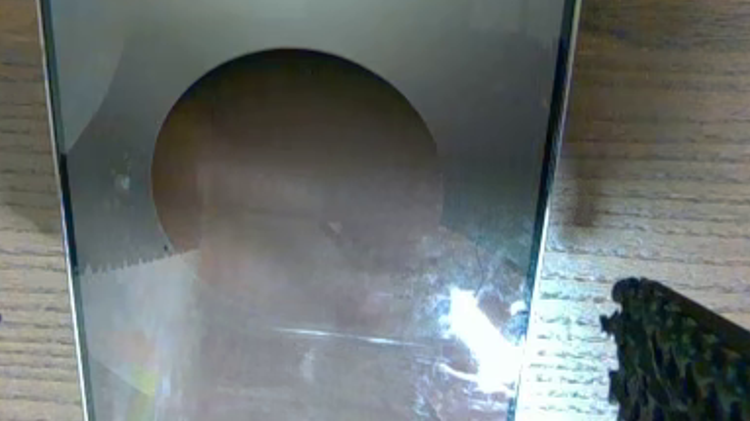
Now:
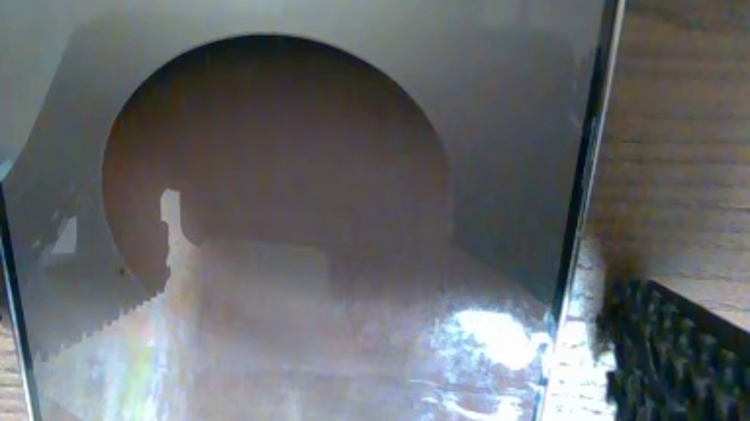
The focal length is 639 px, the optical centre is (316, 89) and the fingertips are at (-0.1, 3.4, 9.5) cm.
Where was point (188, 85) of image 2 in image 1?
[226, 90]
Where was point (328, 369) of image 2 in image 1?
[338, 334]
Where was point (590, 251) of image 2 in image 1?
[561, 236]
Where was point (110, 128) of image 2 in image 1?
[161, 123]
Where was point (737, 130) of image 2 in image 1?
[680, 131]
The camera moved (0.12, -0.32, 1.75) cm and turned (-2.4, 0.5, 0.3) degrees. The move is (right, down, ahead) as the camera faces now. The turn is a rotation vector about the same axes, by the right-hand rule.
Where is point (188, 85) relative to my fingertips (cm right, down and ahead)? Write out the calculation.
Same point in image 1: (226, 90)
Lens distortion: small
Without the rotation = (226, 90) rotated by (2.4, -0.5, -0.3) degrees = (220, 64)
Disparity in x = 220 - 188 = 32 px
Pixels from centre = 220 - 316 = -96 px
Depth = (focal length * move right - pixels from centre * move ahead) / disparity = (639 * 0.12 - (-96) * 1.75) / 32 = (76.68 - (-168)) / 32 = 244.68 / 32 = 7.6 cm
Right of the camera = (x - centre x) * depth / focal length = (188 - 316) * 7.6 / 639 = -1.5 cm
Down from the camera = (y - centre y) * depth / focal length = (85 - 89) * 7.6 / 639 = 0.0 cm
From the fingertips = (right, down, depth) - fingertips = (-1.5, 0.0, 7.6) - (-0.1, 3.4, 9.5) = (-1.4, -3.4, -1.9) cm
Would the fingertips close on that exact spot? no
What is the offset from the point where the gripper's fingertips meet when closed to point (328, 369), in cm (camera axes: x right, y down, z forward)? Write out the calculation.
Same point in image 1: (338, 334)
Lens distortion: small
Without the rotation = (338, 334) rotated by (2.4, -0.5, -0.3) degrees = (333, 304)
Disparity in y = 304 - 369 = -65 px
Pixels from centre = 304 - 89 = 215 px
Depth = (focal length * move down - pixels from centre * move ahead) / disparity = (639 * (-0.32) - 215 * 1.75) / (-65) = (-204.48 - 376.25) / (-65) = -580.73 / (-65) = 8.9 cm
Right of the camera = (x - centre x) * depth / focal length = (328 - 316) * 8.9 / 639 = 0.2 cm
Down from the camera = (y - centre y) * depth / focal length = (369 - 89) * 8.9 / 639 = 3.9 cm
From the fingertips = (right, down, depth) - fingertips = (0.2, 3.9, 8.9) - (-0.1, 3.4, 9.5) = (0.3, 0.5, -0.6) cm
Would the fingertips close on that exact spot? yes
